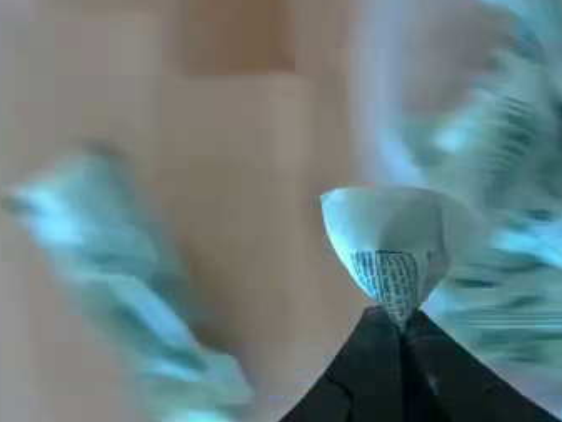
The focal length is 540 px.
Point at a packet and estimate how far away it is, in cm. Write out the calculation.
Location: (117, 266)
Edges: (96, 324), (182, 266)
Size in pixels = √((182 - 96)² + (324 - 266)²) = 104 px
True size ≈ 3.2 cm
Depth = focal length · true size / size in pixels = 540 · 3.2 / 104 = 16.6 cm
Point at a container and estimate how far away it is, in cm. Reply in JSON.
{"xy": [427, 35], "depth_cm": 17.7}
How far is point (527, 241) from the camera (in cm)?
16.1
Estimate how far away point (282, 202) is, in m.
0.17
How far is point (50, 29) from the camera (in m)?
0.16
